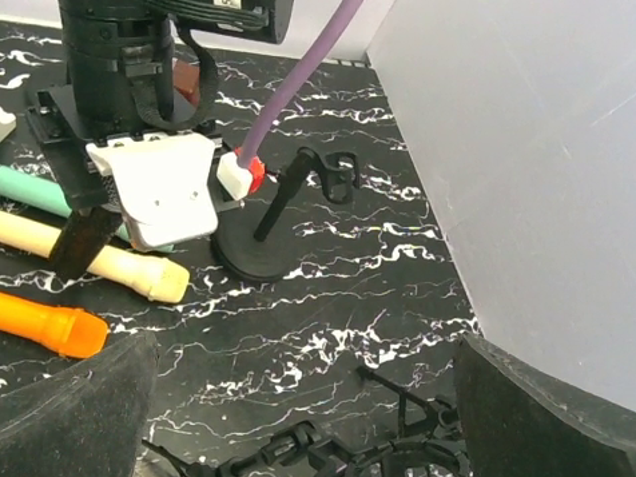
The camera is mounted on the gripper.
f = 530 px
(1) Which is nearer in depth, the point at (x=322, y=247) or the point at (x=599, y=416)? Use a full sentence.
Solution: In the depth comparison of the point at (x=322, y=247) and the point at (x=599, y=416), the closer one is the point at (x=599, y=416).
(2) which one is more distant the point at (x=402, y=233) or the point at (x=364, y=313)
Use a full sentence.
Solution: Between the point at (x=402, y=233) and the point at (x=364, y=313), the one lying at greater depth is the point at (x=402, y=233).
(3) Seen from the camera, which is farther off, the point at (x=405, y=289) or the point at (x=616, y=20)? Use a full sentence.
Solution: Between the point at (x=405, y=289) and the point at (x=616, y=20), the one lying at greater depth is the point at (x=405, y=289).
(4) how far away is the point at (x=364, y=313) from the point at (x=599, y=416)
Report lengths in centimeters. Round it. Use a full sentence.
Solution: The point at (x=599, y=416) and the point at (x=364, y=313) are 62 centimetres apart.
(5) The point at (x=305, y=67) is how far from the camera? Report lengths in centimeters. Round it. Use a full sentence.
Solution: Along the camera's viewing axis, the point at (x=305, y=67) is 22 centimetres out.
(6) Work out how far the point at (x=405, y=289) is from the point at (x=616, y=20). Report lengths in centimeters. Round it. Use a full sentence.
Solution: As the crow flies, the point at (x=405, y=289) to the point at (x=616, y=20) is 41 centimetres.
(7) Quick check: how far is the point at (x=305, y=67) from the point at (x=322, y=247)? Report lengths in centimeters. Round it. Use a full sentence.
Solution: Between the point at (x=305, y=67) and the point at (x=322, y=247), the distance is 52 centimetres.
